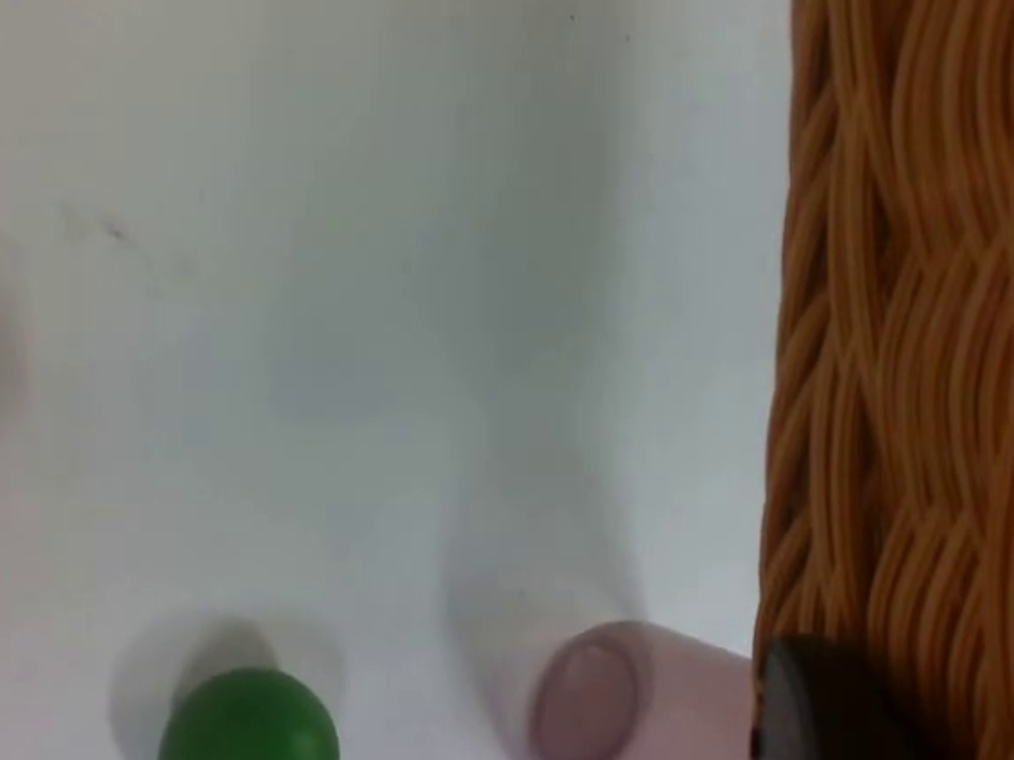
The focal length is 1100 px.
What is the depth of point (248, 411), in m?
0.29
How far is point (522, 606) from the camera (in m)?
0.34
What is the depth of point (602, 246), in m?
0.35
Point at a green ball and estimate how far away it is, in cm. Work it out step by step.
Pixel: (248, 751)
Edge pixels: (162, 743), (337, 743)
Span in the image = 337 - 162 = 175 px
Real span ~ 4.2 cm
Distance from the camera = focal length * real span / span in the image = 1100 * 4.2 / 175 = 26.4 cm
